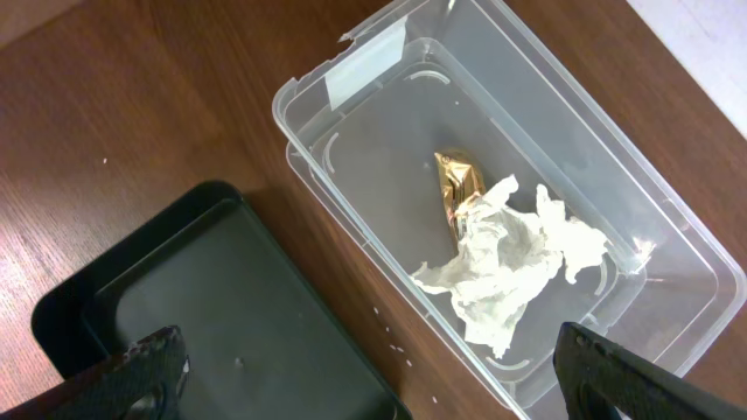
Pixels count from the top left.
**If the gold wrapper were moved to the opposite side of the gripper, would it then be to the left of the gripper from the camera's view?
Options: no | yes**
yes

**Gripper yanks the gold wrapper sideways, camera view: which way does it go, left or right?
Options: right | left**
left

